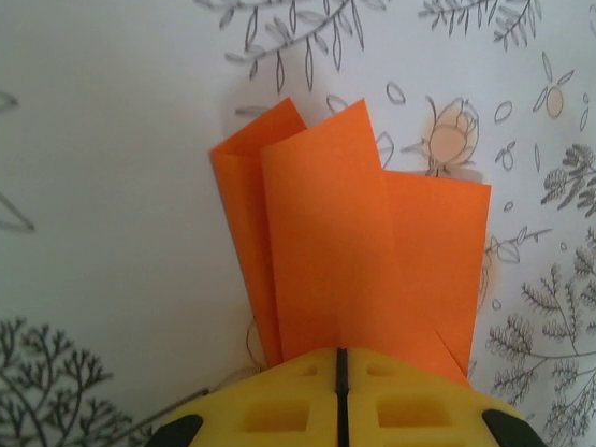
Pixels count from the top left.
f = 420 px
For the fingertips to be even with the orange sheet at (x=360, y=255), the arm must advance 0.006 m.
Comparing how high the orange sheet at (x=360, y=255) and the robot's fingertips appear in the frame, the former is higher.
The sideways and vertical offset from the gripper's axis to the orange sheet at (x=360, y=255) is 0.004 m to the right and 0.025 m up.
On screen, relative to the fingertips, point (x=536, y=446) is lower.
